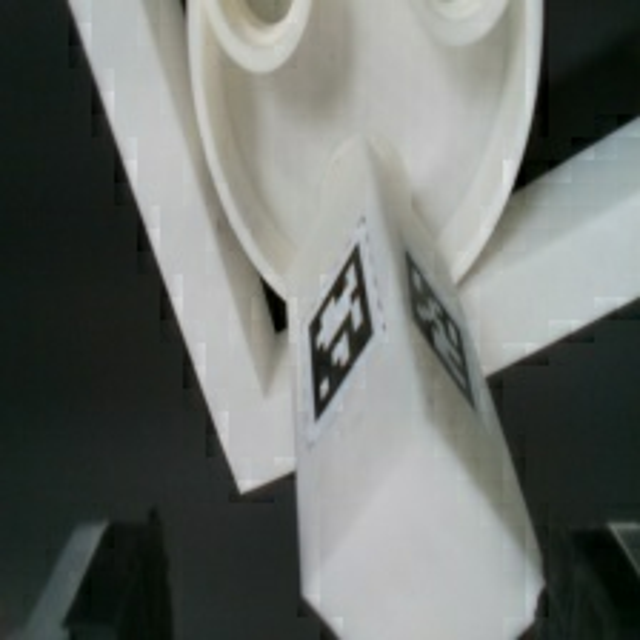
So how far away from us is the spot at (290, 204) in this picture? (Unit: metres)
0.164 metres

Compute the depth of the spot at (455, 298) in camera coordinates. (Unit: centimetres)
12.5 centimetres

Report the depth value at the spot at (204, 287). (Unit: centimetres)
15.2 centimetres

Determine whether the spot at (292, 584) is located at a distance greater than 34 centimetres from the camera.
no

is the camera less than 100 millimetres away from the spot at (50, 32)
no

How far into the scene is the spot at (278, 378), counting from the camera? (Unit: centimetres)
16.8 centimetres

